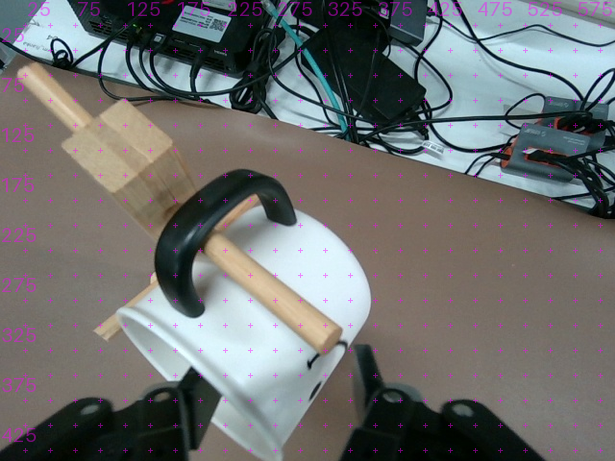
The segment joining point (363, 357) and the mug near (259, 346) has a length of 1.6 inches.
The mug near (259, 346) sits 5.4 inches from the camera.
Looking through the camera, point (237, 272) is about 4.6 inches away.
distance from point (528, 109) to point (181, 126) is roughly 20.4 inches
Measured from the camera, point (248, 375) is 5.2 inches away.
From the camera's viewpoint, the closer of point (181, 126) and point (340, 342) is point (340, 342).
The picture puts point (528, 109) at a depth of 22.2 inches.
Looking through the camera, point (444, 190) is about 19.9 inches away.
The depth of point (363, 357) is 5.7 inches.
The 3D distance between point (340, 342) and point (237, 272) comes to 2.8 inches.
